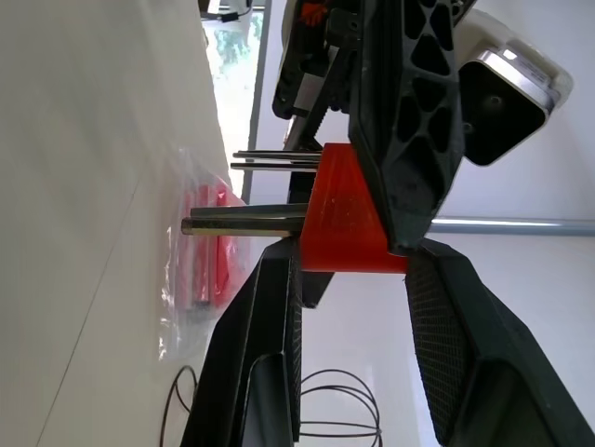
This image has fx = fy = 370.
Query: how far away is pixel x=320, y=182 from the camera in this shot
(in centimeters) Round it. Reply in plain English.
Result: Pixel x=320, y=182 sits 11 cm from the camera.
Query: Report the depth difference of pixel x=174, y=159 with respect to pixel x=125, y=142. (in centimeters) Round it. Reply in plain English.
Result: Pixel x=174, y=159 is farther from the camera than pixel x=125, y=142 by 14 cm.
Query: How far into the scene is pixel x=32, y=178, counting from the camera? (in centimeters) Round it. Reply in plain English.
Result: Pixel x=32, y=178 is at a depth of 23 cm.
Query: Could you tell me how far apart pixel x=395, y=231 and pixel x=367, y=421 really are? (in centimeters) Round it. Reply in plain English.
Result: A string stretched from pixel x=395, y=231 to pixel x=367, y=421 would measure 74 cm.
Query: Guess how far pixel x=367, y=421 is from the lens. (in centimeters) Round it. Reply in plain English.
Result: The depth of pixel x=367, y=421 is 70 cm.
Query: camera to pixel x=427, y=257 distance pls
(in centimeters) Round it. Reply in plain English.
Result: Pixel x=427, y=257 lies at roughly 8 cm from the camera.
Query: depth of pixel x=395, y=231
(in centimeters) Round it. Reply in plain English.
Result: The camera sees pixel x=395, y=231 at a depth of 8 cm.
